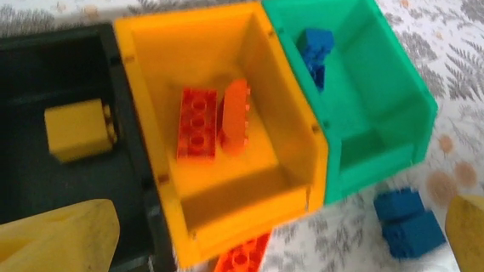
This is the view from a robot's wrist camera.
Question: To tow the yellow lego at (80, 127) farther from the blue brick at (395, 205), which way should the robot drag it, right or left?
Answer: left

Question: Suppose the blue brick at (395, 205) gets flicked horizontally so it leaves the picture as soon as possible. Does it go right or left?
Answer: right

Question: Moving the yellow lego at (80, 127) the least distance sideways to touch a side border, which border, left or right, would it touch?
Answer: left

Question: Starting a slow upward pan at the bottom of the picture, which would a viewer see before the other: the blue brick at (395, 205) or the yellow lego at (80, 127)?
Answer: the blue brick

